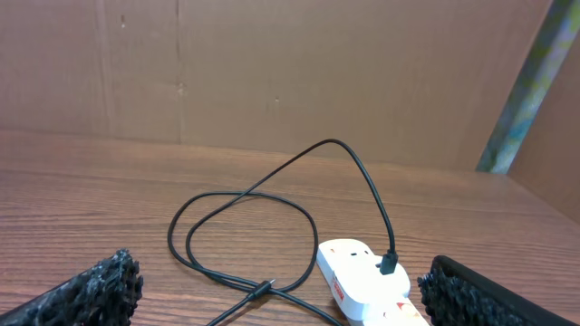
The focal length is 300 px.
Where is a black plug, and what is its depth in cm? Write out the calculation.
Pixel: (391, 257)
Endpoints: (386, 273), (392, 251)
Apparent span = √((392 − 386)² + (273 − 251)²) = 23 px
Actual span ≈ 2.1 cm
Distance from the camera = focal length × actual span / apparent span = 300 × 2.1 / 23 = 27.4 cm
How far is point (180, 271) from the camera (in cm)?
31.8
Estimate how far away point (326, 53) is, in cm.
55.8
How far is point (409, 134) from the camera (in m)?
0.63
